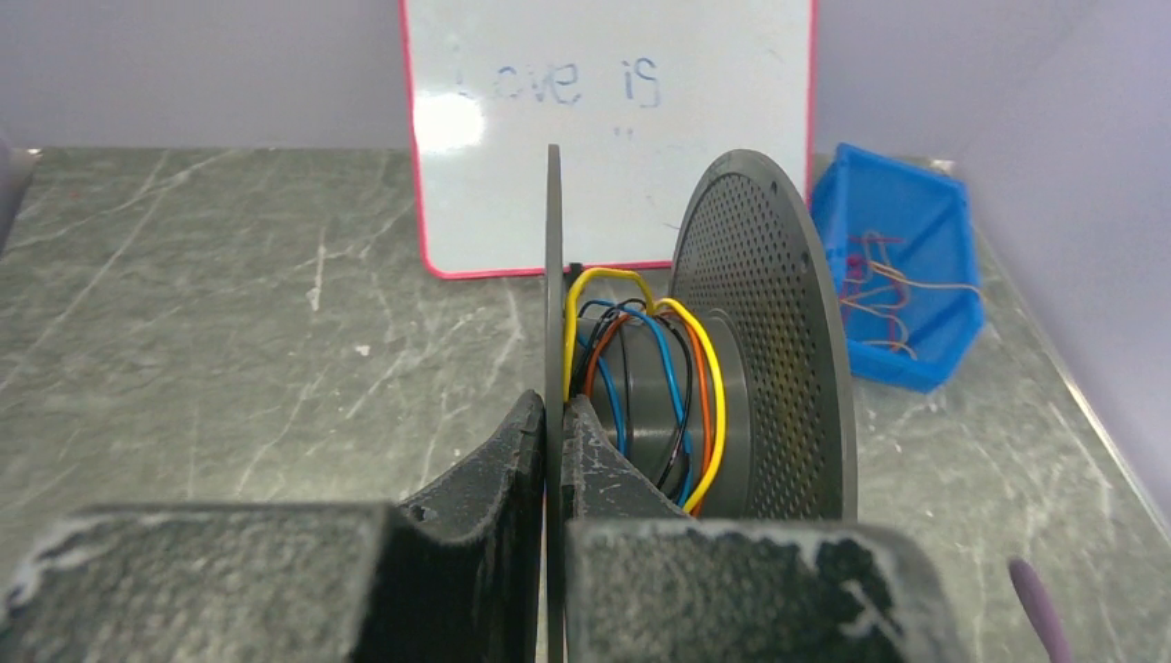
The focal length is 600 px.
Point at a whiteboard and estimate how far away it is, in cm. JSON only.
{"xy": [656, 83], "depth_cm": 60.1}
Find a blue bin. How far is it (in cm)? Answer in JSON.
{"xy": [888, 206], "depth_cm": 70.5}
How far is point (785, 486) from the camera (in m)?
0.159
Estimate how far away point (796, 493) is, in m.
0.154
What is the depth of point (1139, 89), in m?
0.653
